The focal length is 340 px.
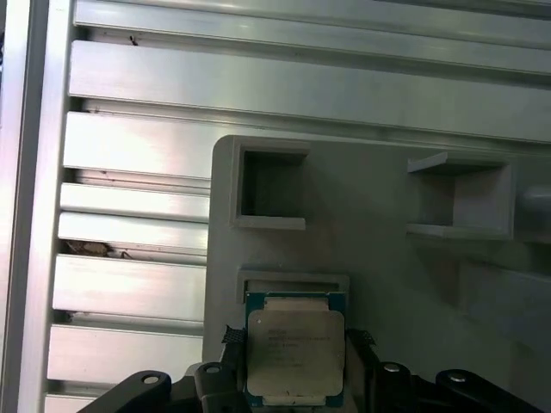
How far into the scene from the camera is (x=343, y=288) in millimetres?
175

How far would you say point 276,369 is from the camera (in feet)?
0.489

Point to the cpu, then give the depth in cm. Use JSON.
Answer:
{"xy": [294, 348], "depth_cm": 14.9}

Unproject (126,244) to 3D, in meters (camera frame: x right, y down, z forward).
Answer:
(-0.083, 0.019, 0.191)

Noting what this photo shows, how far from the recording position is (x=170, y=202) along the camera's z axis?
0.624 feet

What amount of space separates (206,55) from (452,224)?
166 millimetres

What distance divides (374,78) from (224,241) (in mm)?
125

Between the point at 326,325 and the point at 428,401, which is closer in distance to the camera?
the point at 428,401

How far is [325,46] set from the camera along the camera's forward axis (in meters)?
0.192

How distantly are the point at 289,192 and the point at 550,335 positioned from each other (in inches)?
5.02

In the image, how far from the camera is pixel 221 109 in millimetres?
189

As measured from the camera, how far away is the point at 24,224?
187 millimetres

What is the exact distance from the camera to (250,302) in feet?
0.495

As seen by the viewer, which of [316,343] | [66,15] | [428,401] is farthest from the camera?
[66,15]

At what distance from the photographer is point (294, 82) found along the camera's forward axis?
19.1 centimetres

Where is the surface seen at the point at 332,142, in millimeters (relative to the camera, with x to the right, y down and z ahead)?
(32, -38, 186)

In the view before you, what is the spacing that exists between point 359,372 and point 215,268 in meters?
0.091

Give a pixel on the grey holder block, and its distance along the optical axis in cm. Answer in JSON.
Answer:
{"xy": [379, 207], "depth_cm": 18.7}
